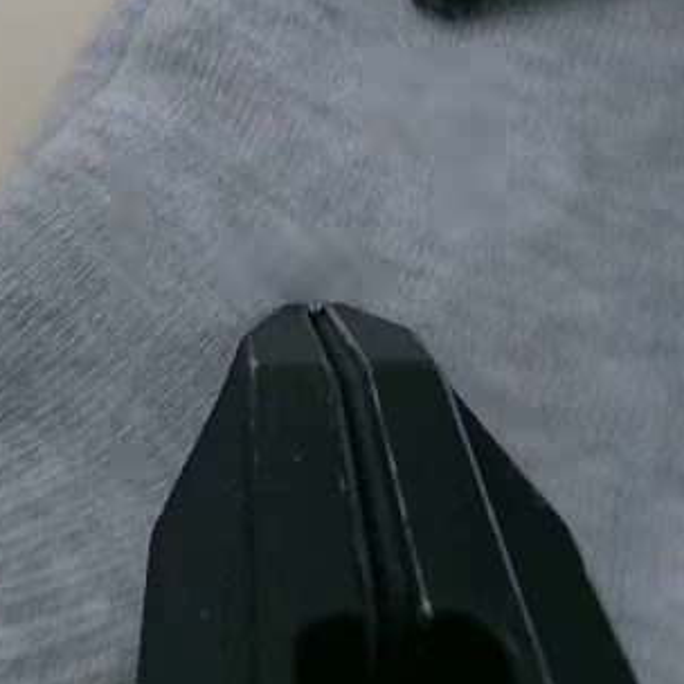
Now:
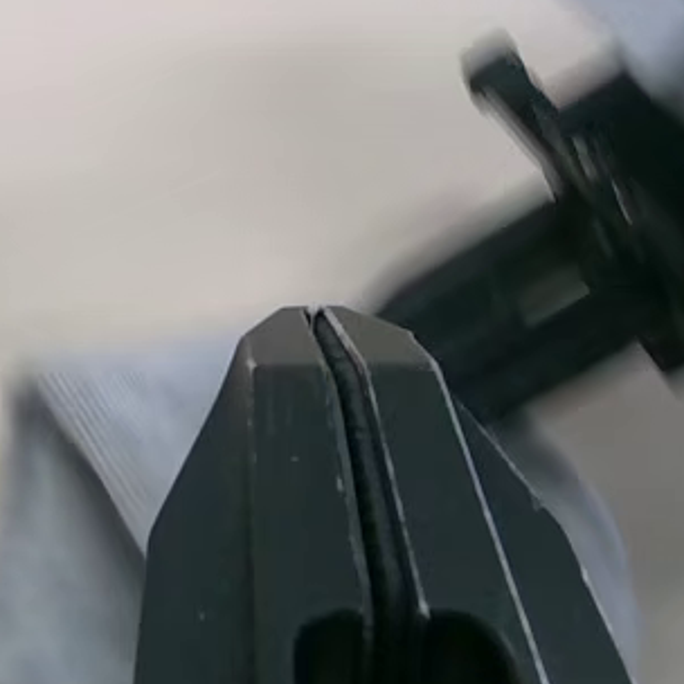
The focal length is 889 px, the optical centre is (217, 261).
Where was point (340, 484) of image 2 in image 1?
on the gripper
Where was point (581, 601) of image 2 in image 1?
on the gripper
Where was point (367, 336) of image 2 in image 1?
on the gripper
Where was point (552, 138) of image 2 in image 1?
moved
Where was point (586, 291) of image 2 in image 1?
moved
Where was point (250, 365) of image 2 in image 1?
on the gripper
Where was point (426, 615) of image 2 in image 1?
on the gripper
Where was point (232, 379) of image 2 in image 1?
on the gripper
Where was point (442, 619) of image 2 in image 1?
on the gripper
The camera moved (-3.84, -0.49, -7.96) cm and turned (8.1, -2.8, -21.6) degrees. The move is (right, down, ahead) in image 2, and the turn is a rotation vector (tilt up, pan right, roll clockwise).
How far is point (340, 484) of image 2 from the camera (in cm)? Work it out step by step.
Same point in image 1: it moves with the camera, so can't triangulate
Depth by eye ≈ 6.5 cm
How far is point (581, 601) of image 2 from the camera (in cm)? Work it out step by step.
Same point in image 1: it moves with the camera, so can't triangulate
Depth by eye ≈ 6.1 cm
